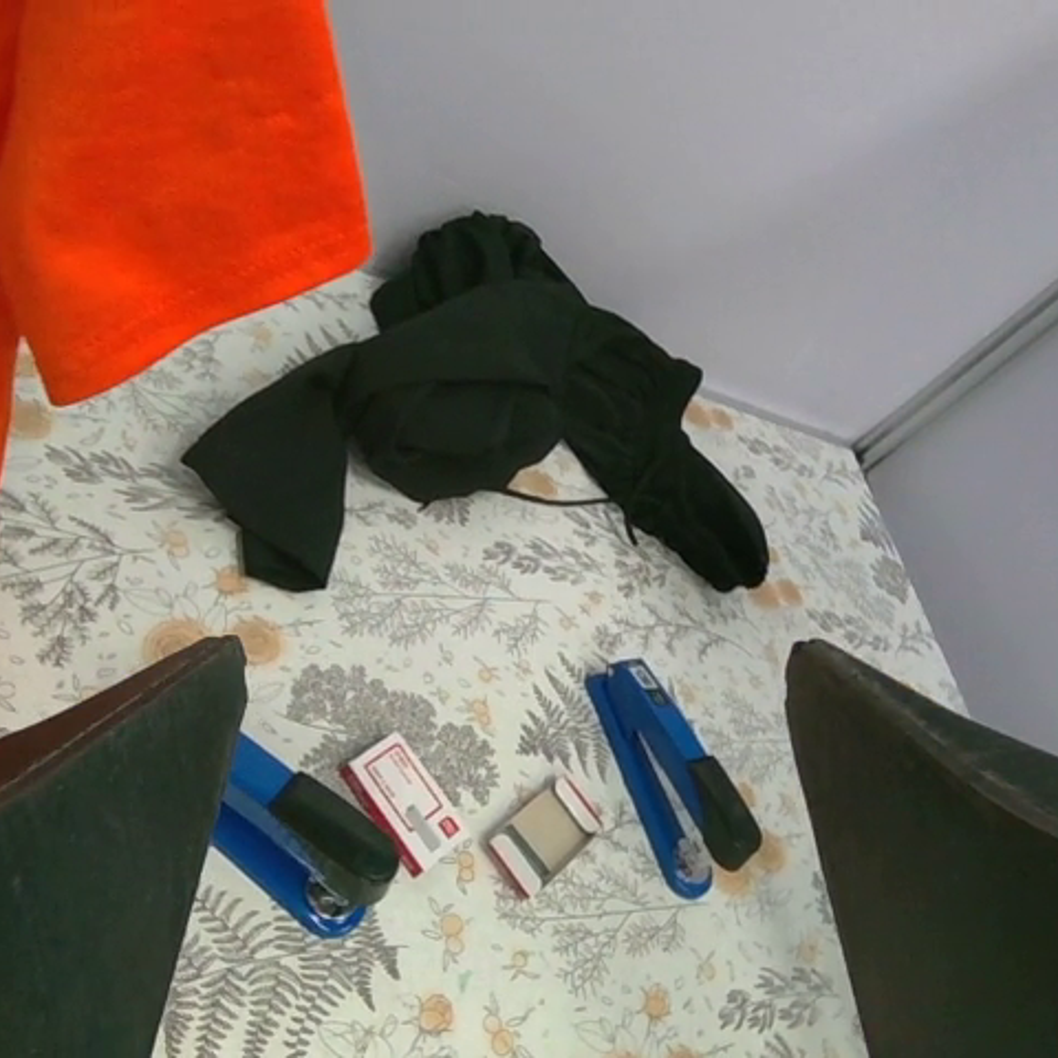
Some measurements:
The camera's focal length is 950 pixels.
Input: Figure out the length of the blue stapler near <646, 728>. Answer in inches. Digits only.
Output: 5.5
